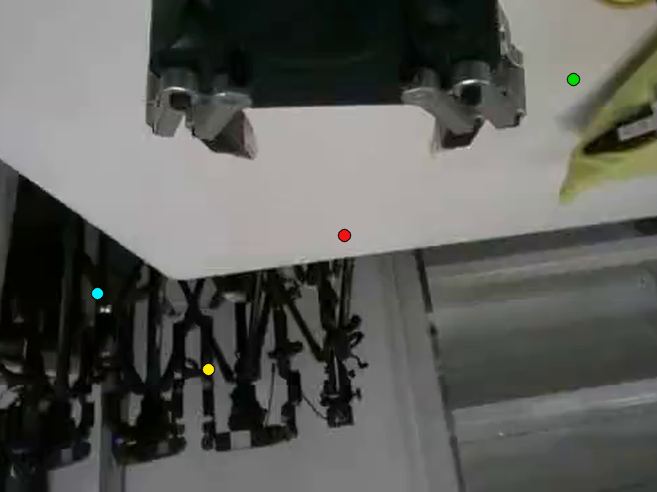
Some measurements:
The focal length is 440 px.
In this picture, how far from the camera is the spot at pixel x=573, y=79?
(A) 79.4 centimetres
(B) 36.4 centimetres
(B)
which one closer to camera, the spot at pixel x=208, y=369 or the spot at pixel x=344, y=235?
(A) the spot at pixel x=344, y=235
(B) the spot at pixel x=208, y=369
(A)
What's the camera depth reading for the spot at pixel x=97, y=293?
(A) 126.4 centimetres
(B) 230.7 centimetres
(A)
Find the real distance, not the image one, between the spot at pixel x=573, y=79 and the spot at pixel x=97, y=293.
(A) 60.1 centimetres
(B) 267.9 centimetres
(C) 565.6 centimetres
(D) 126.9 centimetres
(D)
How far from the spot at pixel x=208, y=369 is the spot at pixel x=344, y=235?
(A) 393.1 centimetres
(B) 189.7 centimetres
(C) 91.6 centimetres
(C)
